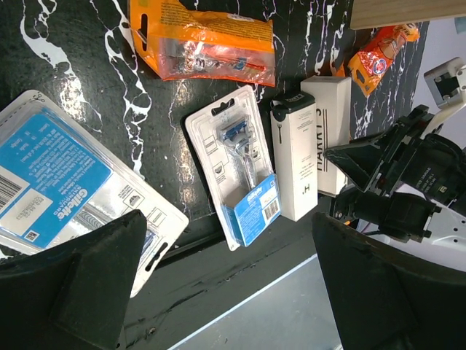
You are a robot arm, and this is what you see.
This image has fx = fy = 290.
If this photo were rotated 180 degrees, which would then sit nearer the bottom edge, the blister card seen at 65,186 or the orange pouch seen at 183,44?
1) the blister card 2) the orange pouch
2
If a box is put right beside the orange pouch on its left-hand side in the picture, is it horizontally closer to the blister card seen at 65,186 than the orange pouch is?
1) yes 2) no
1
The orange pouch is not as close as the blister card seen at 65,186 to which side edge of the photo, right or left?
1) left 2) right
1
If the image is read out row by row starting from the top, is the orange pouch reached after the blister card seen at 65,186?
1) yes 2) no
2
